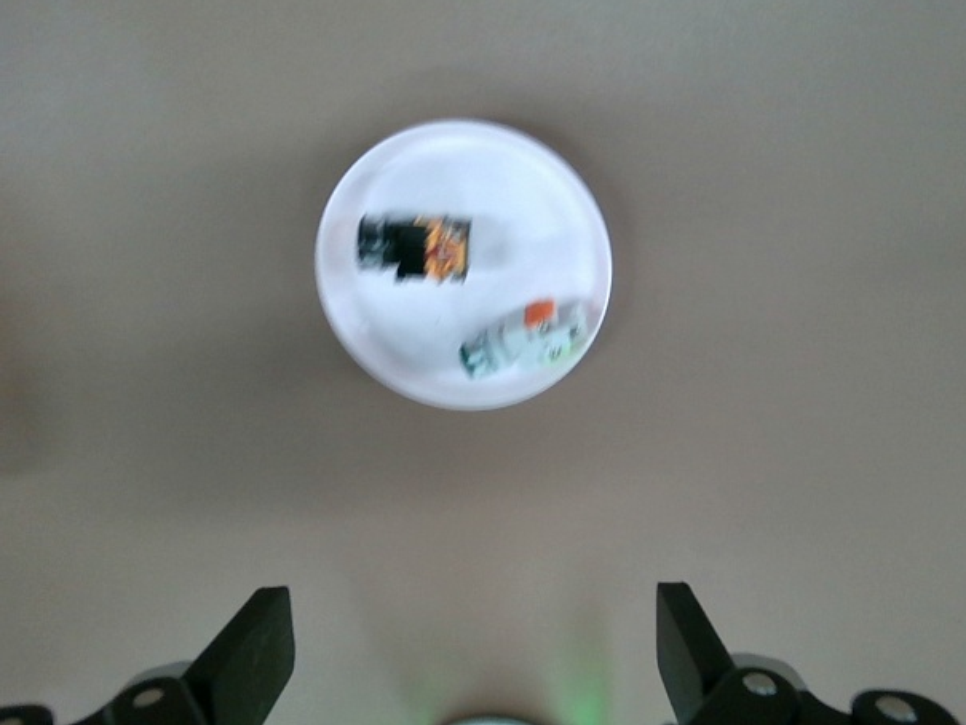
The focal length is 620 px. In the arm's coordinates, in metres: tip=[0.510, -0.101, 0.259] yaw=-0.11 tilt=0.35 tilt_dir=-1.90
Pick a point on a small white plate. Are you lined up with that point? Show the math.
Small white plate: at (537, 240)
Where the gripper would land: (525, 280)
Offset right in the picture ≈ 0.007 m
Offset up in the picture ≈ 0.026 m
Picture right, in the arm's axes = (cos(yaw), sin(yaw)) = (cos(-0.11), sin(-0.11)) = (0.994, -0.110)
Picture up, in the arm's axes = (-sin(yaw), cos(yaw)) = (0.110, 0.994)
Move = offset right * picture right + offset up * picture up = 0.007 * (0.994, -0.110) + 0.026 * (0.110, 0.994) = (0.010, 0.025) m
New position = tip + move = (0.510, -0.101) + (0.010, 0.025) = (0.520, -0.076) m
Length of the move = sqrt(0.010^2 + 0.025^2) = 0.027 m
Lined up (within 0.02 m)? 0.027 >= 0.02, so no
